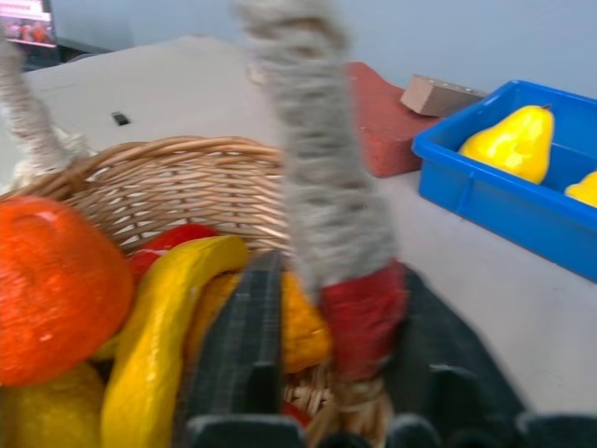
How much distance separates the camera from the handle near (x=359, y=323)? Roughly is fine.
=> 67 mm
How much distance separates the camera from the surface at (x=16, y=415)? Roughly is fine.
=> 130 mm
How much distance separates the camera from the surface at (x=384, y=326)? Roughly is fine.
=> 68 mm
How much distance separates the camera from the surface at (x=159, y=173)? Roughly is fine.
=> 222 mm
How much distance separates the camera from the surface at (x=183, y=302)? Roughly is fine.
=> 156 mm
